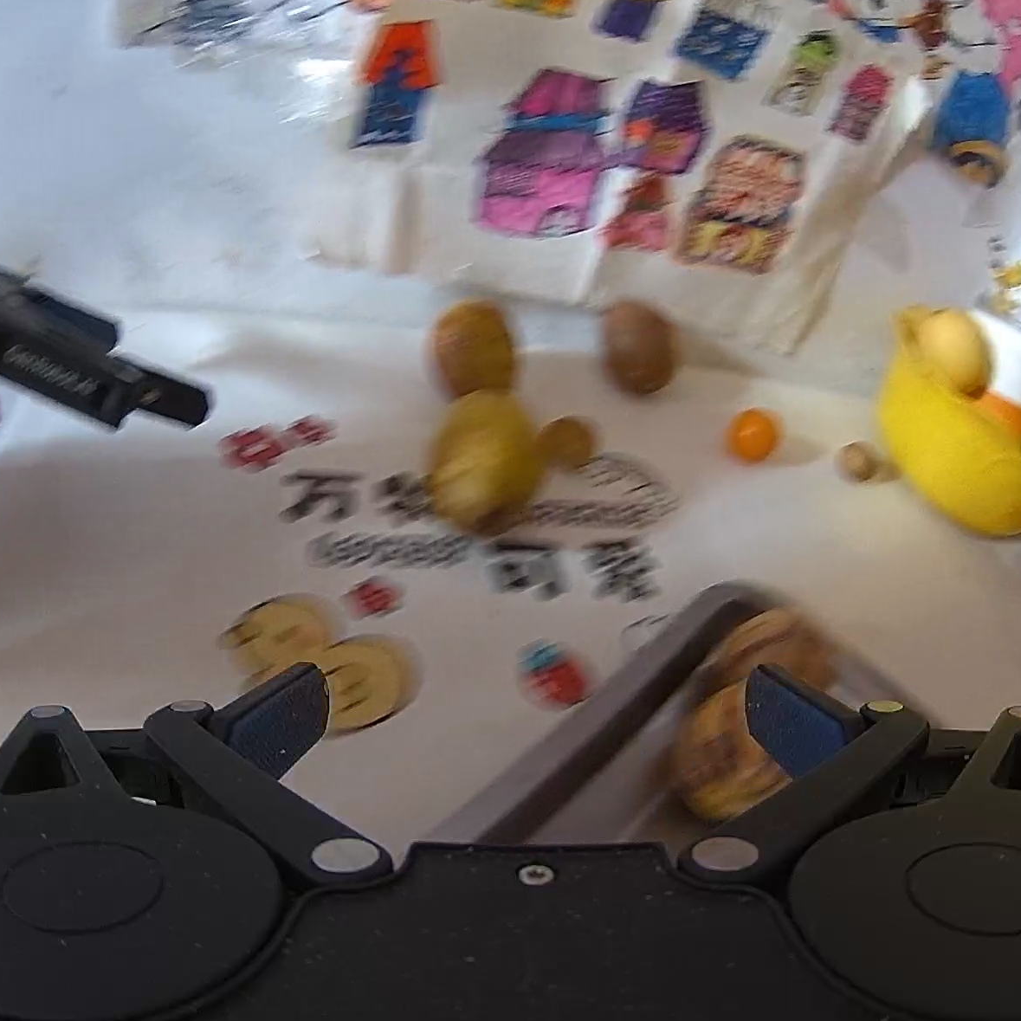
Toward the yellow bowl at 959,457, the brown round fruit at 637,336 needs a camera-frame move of 22.9cm to the right, 7.5cm down and 2.4cm back.
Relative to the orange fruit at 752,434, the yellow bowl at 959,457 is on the right in the image.
